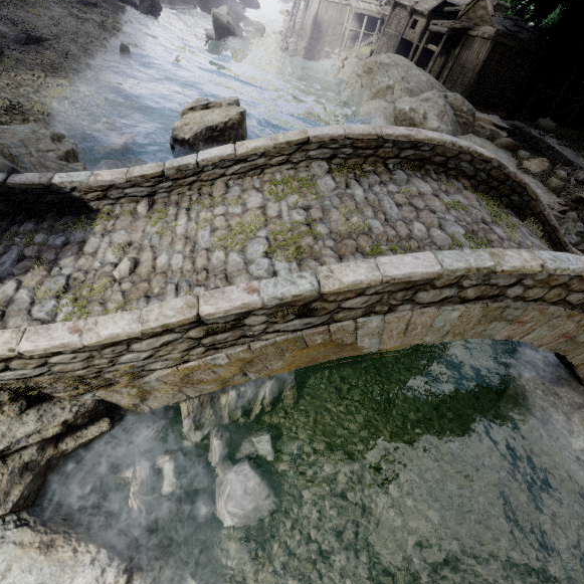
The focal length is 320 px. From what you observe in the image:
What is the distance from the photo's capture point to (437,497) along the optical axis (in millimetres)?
6768

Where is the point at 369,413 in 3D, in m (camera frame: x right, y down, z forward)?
(1.84, 2.88, 7.70)

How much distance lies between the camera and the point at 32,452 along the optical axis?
4274 mm

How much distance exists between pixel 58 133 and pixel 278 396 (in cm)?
945

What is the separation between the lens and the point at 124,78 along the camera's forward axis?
16992mm

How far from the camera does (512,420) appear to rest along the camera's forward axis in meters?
8.20

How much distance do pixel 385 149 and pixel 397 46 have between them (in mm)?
44335

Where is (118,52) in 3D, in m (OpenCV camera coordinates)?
(-10.50, -14.47, 19.19)

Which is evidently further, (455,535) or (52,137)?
(52,137)

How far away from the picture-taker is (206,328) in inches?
158

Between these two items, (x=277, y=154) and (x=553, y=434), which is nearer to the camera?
(x=277, y=154)

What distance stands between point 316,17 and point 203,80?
3966 cm

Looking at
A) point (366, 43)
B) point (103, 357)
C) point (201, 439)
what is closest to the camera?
point (103, 357)

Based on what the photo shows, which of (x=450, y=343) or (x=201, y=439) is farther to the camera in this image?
(x=450, y=343)

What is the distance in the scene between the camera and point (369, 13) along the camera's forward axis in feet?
156

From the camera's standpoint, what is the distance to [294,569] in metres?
5.46

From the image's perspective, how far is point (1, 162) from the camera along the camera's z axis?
6.46 metres

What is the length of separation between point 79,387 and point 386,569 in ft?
19.6

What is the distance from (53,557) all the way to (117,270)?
3759mm

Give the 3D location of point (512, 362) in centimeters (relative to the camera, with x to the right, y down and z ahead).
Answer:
(615, 196, 894)

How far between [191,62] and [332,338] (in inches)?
1132

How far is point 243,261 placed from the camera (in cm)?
506

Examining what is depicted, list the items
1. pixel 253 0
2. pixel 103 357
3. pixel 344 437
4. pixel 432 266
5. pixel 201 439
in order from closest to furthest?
pixel 432 266
pixel 103 357
pixel 201 439
pixel 344 437
pixel 253 0
